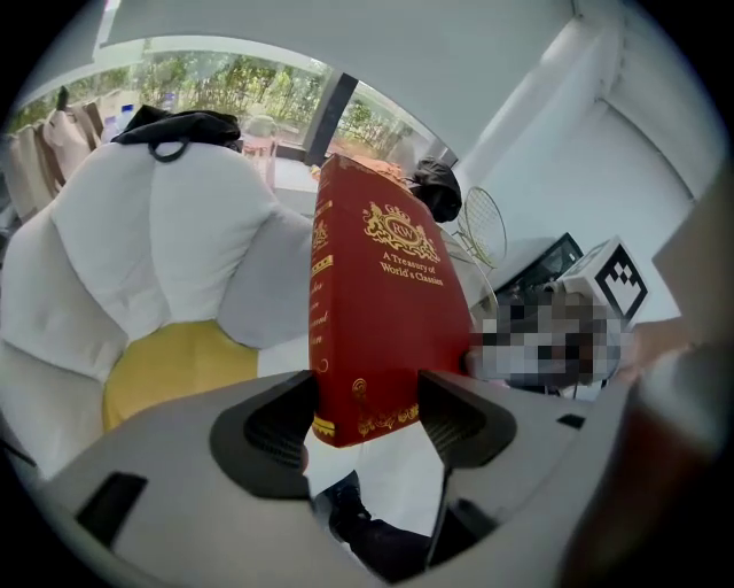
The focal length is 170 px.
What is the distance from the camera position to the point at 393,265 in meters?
0.122

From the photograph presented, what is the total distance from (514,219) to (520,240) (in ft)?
0.750

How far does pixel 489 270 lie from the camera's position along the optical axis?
1.744 metres

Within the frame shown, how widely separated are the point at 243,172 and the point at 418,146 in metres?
1.296

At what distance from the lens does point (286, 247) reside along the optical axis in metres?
0.316

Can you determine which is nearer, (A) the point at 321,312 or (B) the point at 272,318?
(A) the point at 321,312

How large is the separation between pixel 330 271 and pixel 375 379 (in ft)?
0.228

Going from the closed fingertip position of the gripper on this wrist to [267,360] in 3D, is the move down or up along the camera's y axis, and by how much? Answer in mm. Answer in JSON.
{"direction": "down", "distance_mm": 110}

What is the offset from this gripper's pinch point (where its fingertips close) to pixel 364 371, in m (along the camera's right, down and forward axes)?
(-0.009, -0.007, -0.015)

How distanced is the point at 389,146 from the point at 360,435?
1.365 meters

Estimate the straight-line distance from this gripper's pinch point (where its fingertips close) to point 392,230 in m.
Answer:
0.106

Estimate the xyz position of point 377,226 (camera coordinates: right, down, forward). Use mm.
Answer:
(9, -49, 128)

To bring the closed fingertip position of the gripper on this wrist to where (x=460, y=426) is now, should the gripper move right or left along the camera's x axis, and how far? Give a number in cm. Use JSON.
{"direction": "right", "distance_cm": 2.9}

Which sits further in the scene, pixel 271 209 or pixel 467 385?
pixel 271 209

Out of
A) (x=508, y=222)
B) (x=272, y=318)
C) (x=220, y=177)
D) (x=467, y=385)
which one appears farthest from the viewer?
(x=508, y=222)

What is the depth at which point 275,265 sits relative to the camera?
0.315 m

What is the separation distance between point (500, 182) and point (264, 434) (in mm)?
1613

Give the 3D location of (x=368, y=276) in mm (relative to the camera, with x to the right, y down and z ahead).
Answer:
(1, -9, 109)

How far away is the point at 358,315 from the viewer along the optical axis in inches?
3.87

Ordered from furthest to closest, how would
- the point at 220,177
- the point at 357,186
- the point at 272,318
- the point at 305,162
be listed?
1. the point at 305,162
2. the point at 272,318
3. the point at 220,177
4. the point at 357,186

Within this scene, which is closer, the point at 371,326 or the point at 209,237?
the point at 371,326

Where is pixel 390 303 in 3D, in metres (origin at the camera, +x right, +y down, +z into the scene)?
(0.015, 0.008, 0.110)

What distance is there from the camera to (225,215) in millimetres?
241

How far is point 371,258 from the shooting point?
114 millimetres

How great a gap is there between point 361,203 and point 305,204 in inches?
21.23

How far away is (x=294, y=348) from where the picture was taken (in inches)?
14.38

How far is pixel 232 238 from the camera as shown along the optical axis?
265mm
